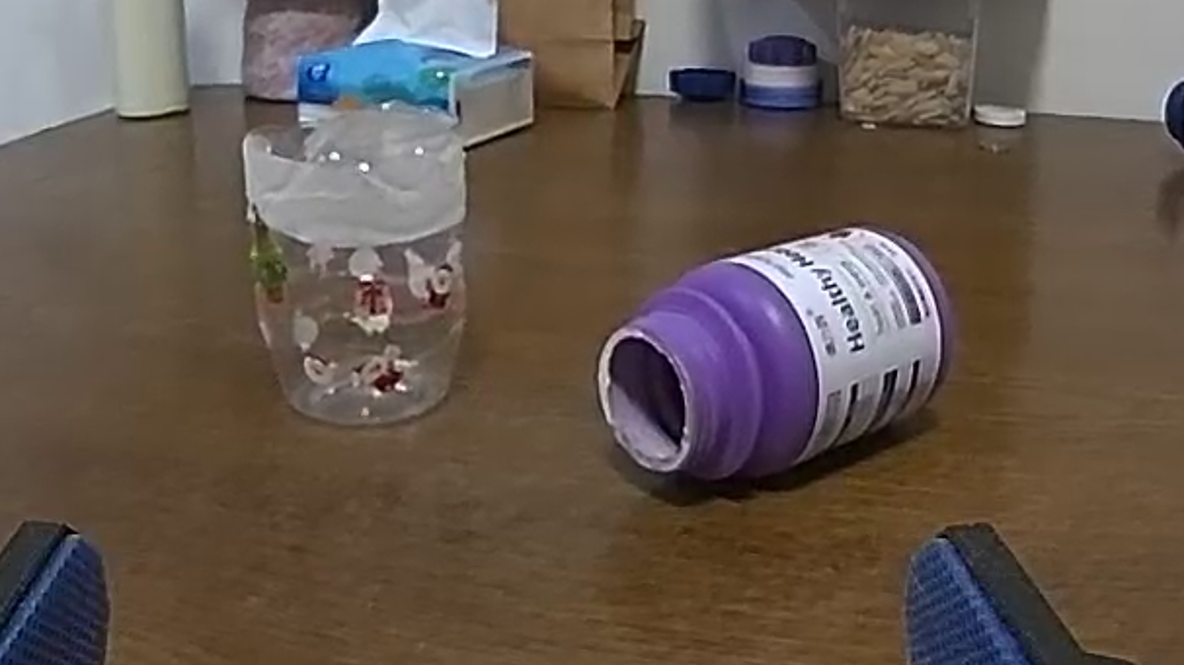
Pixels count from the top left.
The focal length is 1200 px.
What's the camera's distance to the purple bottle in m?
0.308 m
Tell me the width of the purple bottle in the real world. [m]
0.059 m
